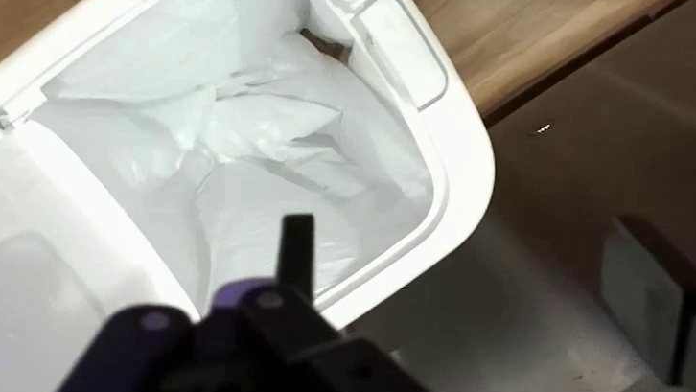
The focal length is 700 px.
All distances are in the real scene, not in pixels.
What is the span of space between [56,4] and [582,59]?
81.7 cm

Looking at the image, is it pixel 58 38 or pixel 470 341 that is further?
pixel 470 341

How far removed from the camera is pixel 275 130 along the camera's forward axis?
839 mm

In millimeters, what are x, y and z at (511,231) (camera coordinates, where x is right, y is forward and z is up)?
(166, 720, -36)

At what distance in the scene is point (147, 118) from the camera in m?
0.744

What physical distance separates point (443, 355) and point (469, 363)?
3.5 cm

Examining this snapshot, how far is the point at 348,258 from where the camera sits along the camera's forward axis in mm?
605

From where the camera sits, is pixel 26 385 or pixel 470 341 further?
pixel 470 341

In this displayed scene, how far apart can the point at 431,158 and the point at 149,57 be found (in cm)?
27.0

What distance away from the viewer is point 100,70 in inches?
22.74

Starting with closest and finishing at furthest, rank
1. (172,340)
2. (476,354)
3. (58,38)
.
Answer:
(172,340) → (58,38) → (476,354)

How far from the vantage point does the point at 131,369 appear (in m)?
0.101

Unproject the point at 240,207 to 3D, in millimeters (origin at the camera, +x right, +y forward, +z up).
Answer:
(-114, 742, -12)

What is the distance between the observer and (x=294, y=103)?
0.835 metres

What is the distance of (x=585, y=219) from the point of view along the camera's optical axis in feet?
2.124

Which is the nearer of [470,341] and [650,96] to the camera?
[470,341]

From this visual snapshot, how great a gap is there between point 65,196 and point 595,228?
0.450m

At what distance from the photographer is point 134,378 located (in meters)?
0.099

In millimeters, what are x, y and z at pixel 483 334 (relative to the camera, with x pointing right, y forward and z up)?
(113, 589, -116)

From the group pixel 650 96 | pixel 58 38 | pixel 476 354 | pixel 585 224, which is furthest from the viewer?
pixel 650 96

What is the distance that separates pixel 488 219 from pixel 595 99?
0.227 meters

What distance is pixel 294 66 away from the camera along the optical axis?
84.8cm

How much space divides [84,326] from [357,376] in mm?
469
